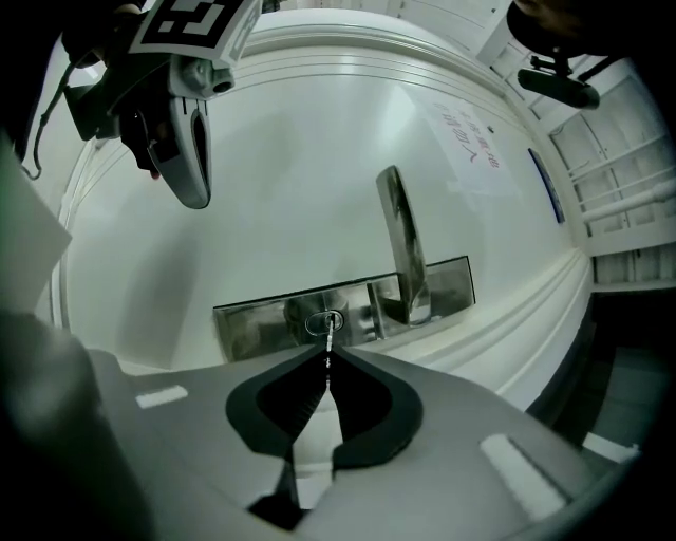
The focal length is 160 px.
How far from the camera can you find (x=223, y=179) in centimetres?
17.3

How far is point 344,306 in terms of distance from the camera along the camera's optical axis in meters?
0.160

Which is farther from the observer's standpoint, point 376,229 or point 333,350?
point 376,229

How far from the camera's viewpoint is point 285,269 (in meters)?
0.173

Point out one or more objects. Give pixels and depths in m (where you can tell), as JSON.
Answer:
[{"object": "flat lever handle", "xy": [404, 246], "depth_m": 0.117}, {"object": "thin metal key", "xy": [330, 339]}, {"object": "shiny rectangular lock plate", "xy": [255, 322], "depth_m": 0.154}]

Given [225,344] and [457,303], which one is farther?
[457,303]

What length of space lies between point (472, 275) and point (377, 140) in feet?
0.795

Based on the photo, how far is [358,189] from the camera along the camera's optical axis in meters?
0.187

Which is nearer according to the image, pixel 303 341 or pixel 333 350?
pixel 333 350

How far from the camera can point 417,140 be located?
203 mm

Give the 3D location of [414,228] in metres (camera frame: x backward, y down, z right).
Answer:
(-0.109, -0.029, 0.059)

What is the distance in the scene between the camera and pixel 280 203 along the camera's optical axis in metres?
0.178

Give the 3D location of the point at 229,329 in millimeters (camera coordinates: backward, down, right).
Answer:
(-151, 68, -117)

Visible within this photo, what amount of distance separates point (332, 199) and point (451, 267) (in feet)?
0.573

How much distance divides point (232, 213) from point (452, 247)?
0.292 m

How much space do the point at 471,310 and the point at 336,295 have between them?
0.629 ft

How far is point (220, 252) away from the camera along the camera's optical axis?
6.59 inches

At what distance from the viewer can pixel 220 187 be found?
0.564 ft
